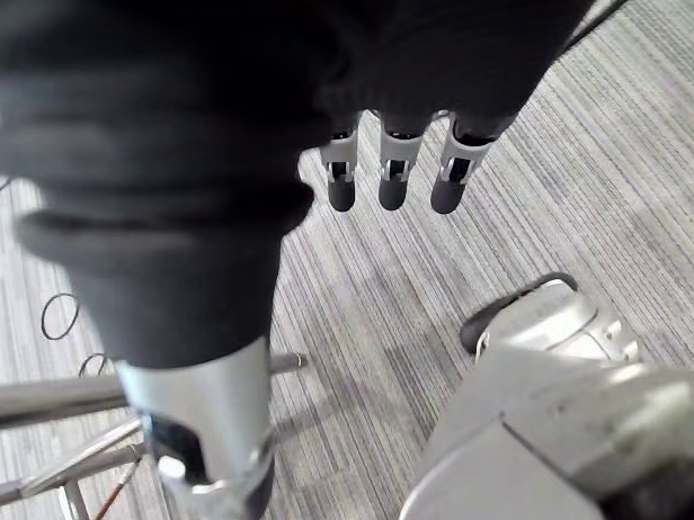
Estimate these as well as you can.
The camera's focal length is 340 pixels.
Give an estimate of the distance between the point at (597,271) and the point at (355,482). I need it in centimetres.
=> 49.7 centimetres
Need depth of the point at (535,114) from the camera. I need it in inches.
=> 22.5 inches
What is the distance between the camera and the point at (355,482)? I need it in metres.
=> 0.551 metres
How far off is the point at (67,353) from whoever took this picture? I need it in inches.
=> 30.5 inches
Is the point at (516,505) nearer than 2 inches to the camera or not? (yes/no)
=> No
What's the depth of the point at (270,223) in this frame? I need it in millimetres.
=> 59 millimetres
